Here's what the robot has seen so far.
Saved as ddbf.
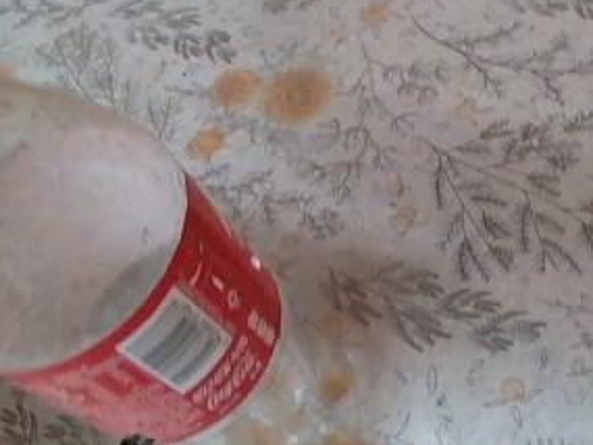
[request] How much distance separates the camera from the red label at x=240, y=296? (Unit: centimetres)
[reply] 22.9
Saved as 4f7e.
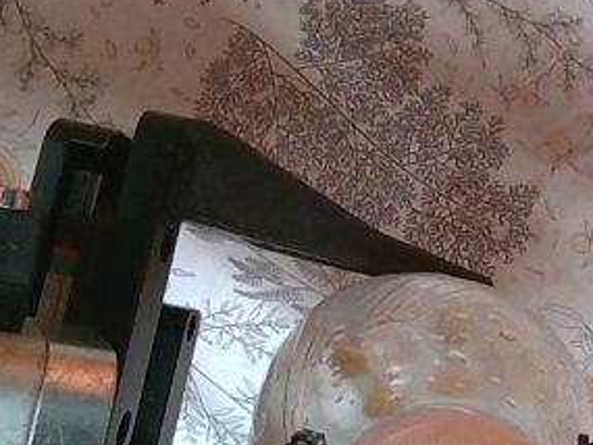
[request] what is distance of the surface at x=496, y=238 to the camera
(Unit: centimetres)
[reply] 33.6
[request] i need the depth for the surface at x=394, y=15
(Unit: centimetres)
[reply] 34.7
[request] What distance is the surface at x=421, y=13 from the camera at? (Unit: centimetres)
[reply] 34.6
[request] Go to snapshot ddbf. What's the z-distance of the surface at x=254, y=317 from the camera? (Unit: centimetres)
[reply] 23.7
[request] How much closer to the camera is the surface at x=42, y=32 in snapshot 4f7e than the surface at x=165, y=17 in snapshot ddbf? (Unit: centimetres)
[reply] 15.5
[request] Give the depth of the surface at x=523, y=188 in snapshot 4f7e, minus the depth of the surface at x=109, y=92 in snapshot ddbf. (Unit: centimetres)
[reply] -16.6
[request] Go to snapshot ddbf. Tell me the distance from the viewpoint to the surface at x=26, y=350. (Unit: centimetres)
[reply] 19.3
